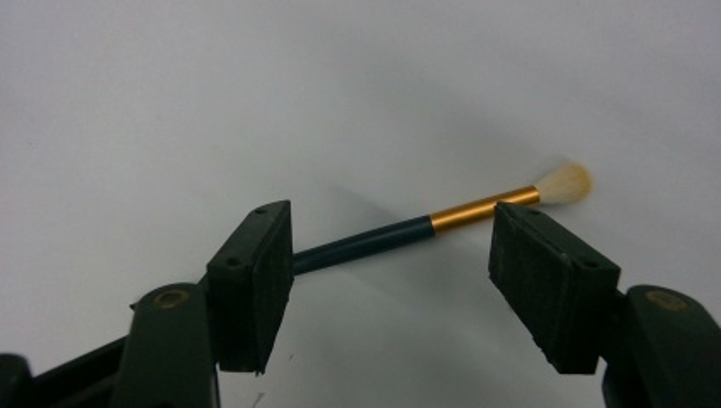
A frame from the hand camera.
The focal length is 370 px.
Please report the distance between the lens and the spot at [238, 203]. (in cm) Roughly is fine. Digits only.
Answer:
13
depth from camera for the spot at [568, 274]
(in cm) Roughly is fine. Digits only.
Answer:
6
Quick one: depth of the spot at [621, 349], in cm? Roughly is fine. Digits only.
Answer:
6
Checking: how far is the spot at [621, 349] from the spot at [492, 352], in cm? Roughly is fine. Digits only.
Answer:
6
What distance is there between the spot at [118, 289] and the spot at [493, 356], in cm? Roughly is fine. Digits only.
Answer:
13
